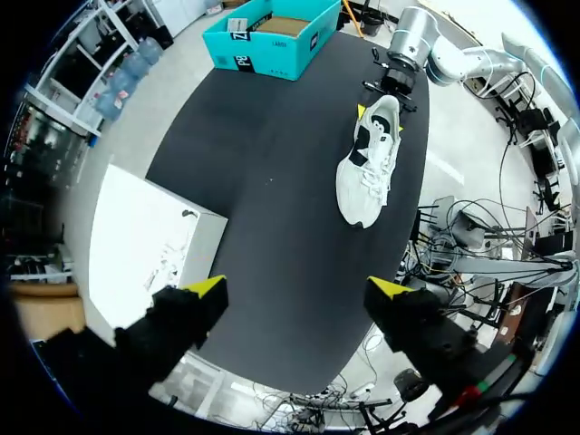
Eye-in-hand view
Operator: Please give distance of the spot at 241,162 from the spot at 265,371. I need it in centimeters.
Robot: Straight line: 52.8 centimeters.
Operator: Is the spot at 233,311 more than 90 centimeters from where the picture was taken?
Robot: no
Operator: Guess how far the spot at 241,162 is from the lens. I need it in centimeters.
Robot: 41.4 centimeters, roughly.
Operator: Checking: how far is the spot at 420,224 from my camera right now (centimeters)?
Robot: Around 104.9 centimeters.
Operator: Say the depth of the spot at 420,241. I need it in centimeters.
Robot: Approximately 101.4 centimeters.
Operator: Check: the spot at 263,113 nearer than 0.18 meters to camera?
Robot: no
